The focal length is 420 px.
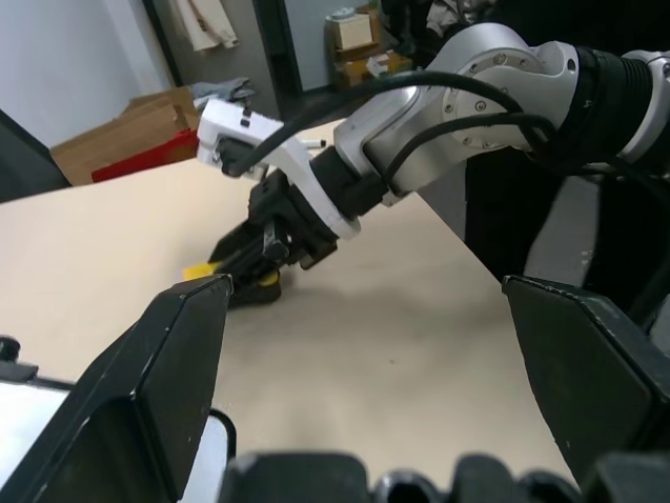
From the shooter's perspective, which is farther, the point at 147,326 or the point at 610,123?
the point at 610,123

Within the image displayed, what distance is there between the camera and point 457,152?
0.252m

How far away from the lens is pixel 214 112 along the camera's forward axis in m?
0.243

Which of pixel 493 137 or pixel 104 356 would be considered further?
pixel 493 137

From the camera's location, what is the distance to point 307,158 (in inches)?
10.47

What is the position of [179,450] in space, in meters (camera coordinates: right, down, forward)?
(-0.026, 0.033, 0.069)

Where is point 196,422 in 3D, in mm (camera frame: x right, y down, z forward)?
(-26, 32, 76)

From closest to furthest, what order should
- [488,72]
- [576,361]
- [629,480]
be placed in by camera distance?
[629,480] → [576,361] → [488,72]

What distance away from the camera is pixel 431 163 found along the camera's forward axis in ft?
0.839

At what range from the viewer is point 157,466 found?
0.064 m

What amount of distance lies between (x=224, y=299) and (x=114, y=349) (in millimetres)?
38

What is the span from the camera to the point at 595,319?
2.76 inches

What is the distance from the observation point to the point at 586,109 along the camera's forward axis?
0.233 metres

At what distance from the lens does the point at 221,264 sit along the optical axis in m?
0.284

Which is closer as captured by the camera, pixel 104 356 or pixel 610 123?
pixel 104 356

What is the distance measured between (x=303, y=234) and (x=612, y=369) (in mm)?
218

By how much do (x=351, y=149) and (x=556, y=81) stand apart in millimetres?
119

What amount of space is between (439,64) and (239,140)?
12.4 cm

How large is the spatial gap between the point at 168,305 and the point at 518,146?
242 mm

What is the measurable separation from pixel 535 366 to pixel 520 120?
0.578 feet

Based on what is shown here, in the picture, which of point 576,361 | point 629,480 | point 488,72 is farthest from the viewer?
point 488,72

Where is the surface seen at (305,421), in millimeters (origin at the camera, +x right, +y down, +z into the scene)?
(-17, 100, 242)

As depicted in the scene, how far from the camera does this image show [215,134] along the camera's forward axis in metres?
0.241
